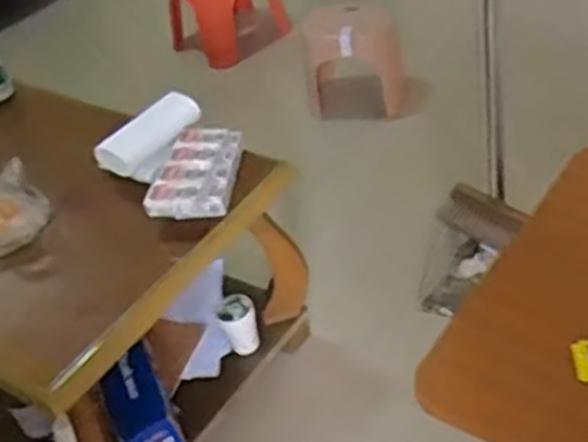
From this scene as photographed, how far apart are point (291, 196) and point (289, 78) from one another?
650 millimetres

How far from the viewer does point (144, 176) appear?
148.5 centimetres

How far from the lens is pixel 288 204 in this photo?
1.746 metres

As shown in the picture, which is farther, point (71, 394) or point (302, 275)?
point (302, 275)

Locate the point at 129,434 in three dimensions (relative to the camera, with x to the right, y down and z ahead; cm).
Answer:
(-27.2, 35.9, 150.8)

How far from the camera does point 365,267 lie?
1.786m

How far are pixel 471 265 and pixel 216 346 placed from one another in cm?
56.8

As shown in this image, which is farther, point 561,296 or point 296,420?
point 296,420

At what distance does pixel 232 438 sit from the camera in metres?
1.656

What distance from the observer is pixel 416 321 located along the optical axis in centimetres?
179.2

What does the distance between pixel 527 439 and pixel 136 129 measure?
0.853 metres

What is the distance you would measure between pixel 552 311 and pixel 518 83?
3.287 feet

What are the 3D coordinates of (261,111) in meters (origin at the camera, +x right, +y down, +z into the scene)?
(-0.087, -0.297, 2.336)

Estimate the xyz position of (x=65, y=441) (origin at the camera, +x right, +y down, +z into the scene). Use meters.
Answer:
(-0.369, 0.359, 1.483)

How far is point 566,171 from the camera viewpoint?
4.083 feet

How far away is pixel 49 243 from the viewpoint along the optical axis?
1.471m

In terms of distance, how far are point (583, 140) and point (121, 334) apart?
4.033ft

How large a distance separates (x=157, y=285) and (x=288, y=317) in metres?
0.455

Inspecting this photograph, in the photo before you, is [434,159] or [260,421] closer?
[260,421]

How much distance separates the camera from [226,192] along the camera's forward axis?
1444 millimetres

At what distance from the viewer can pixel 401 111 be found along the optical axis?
224.0 cm

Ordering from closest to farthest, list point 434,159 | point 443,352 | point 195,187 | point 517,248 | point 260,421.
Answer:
point 443,352, point 517,248, point 195,187, point 260,421, point 434,159

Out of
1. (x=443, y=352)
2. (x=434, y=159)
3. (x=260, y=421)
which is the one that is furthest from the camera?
(x=434, y=159)
